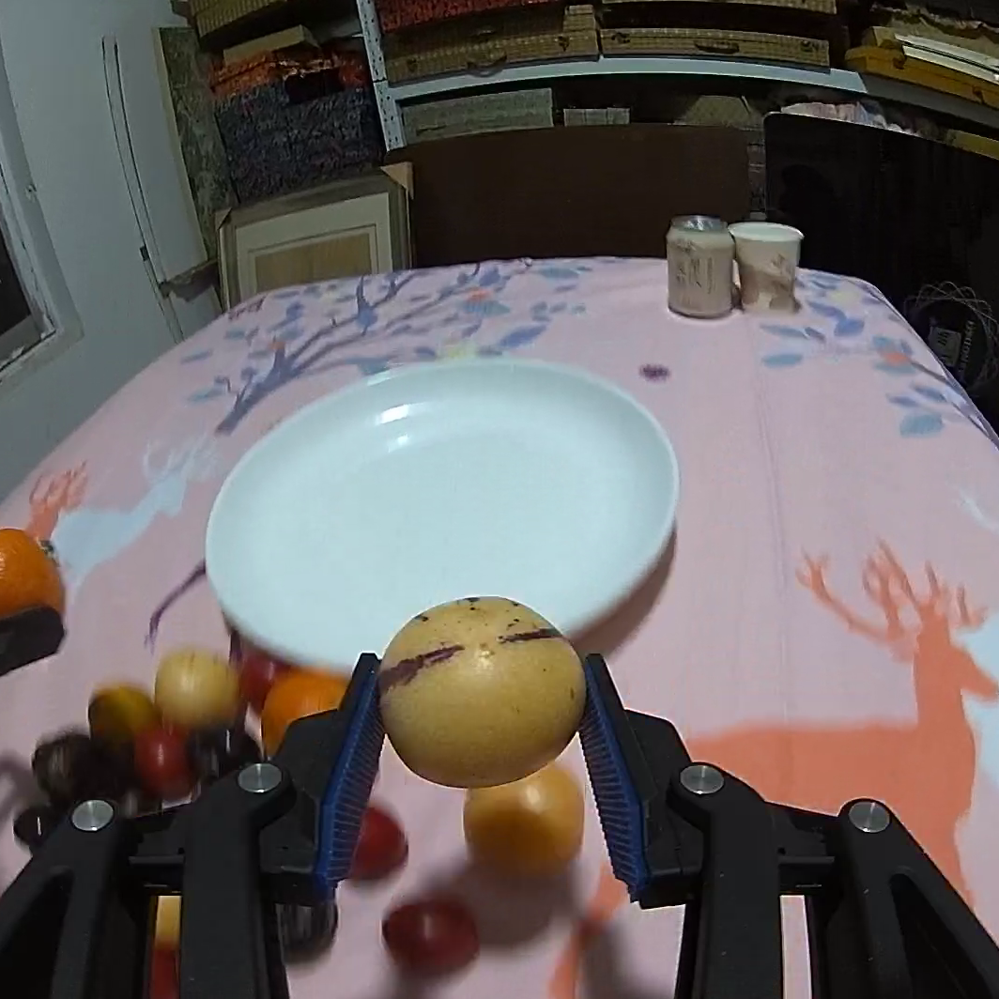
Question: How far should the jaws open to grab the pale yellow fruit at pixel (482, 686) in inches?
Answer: That'd be about 1.5 inches.

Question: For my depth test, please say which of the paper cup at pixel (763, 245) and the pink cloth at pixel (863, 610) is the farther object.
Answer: The paper cup is more distant.

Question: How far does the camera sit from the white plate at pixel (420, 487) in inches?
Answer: Its depth is about 13.6 inches.

